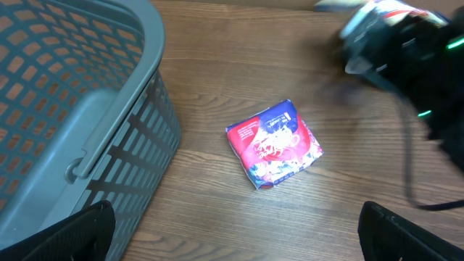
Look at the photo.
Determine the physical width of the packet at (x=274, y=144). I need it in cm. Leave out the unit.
13.0
